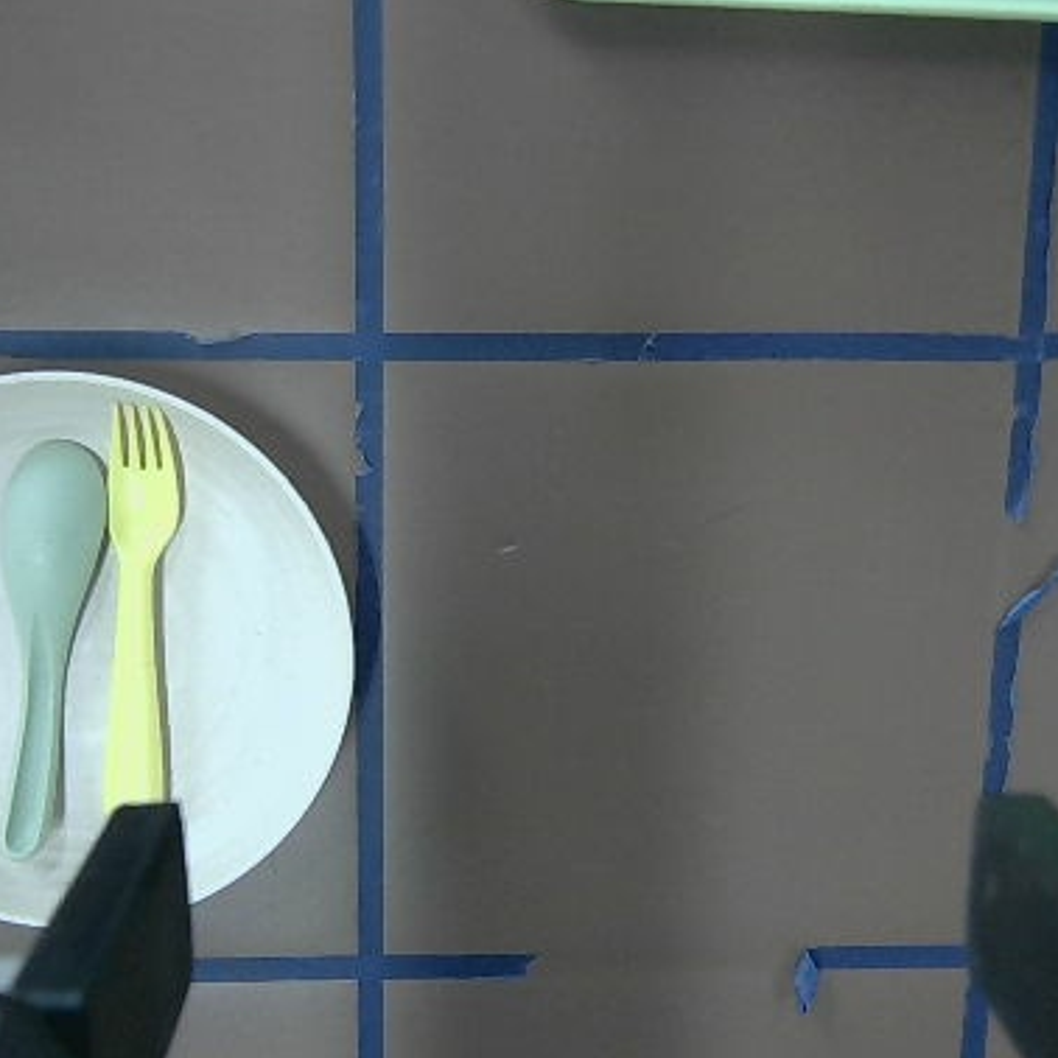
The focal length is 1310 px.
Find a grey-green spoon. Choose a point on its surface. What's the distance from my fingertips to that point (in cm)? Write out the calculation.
Where the fingertips would meet: pixel (576, 836), depth: about 15.9 cm
Grey-green spoon: pixel (51, 522), depth: about 44.9 cm
Ahead = object depth - fingertip depth = 44.9 - 15.9 = 29.0 cm
Right of the fingertips: about -15.9 cm
Down from the fingertips: about -3.7 cm
Total distance = sqrt(ahead^2 + right^2 + down^2) = sqrt(29.0^2 + (-15.9)^2 + (-3.7)^2) = 33.3 cm
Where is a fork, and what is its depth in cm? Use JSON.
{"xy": [144, 494], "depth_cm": 45.1}
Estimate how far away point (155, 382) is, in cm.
46.0
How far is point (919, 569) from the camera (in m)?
0.482
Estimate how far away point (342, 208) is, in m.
0.450
